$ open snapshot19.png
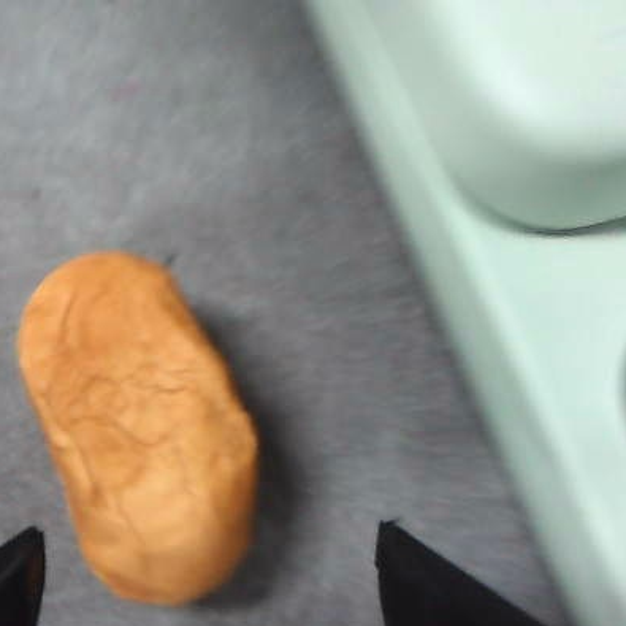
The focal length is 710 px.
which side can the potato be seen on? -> left
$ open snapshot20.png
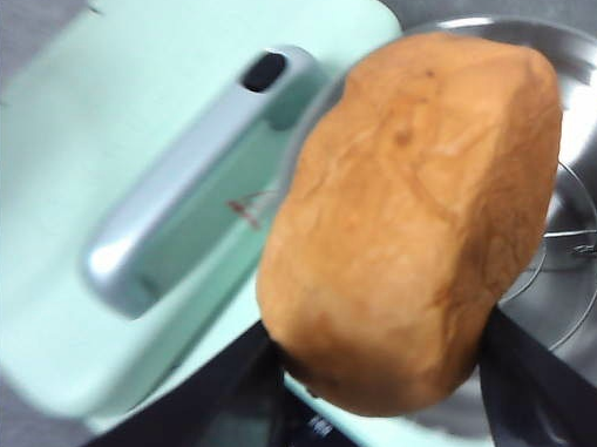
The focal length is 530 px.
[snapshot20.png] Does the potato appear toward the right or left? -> right
